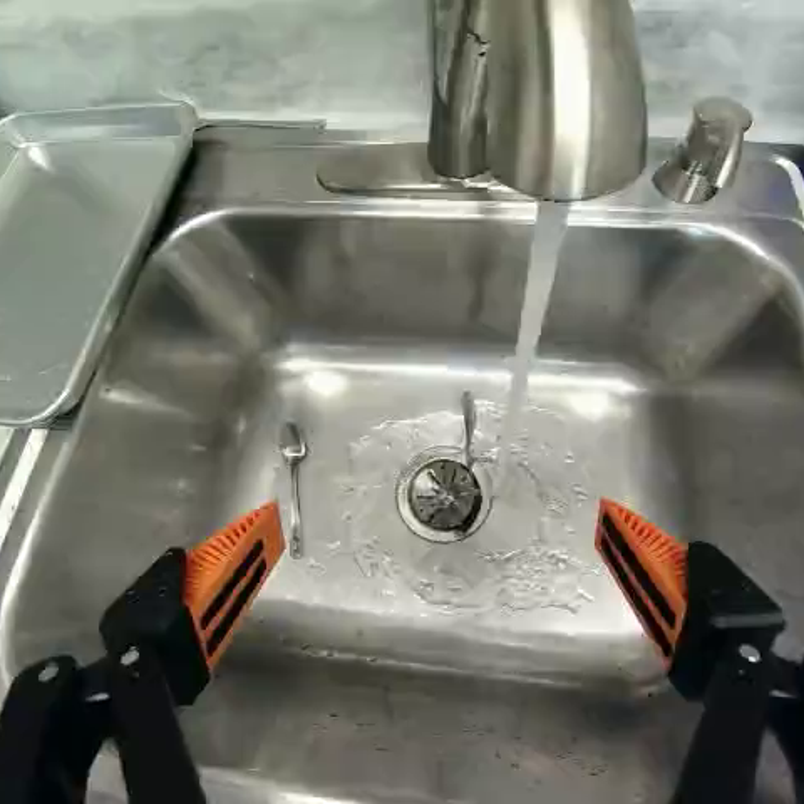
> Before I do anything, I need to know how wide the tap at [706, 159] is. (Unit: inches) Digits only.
1.7
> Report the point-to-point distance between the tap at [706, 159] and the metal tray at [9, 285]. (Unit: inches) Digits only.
22.3
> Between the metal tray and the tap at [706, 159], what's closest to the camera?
tap
